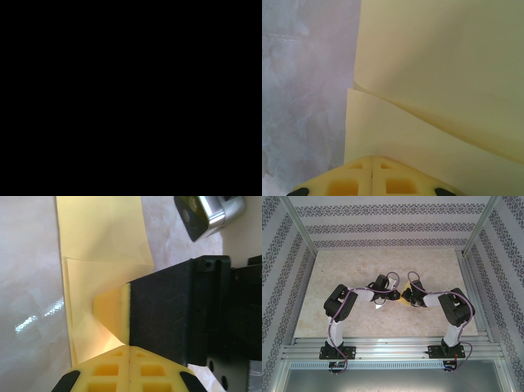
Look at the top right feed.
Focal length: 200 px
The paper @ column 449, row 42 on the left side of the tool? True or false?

False

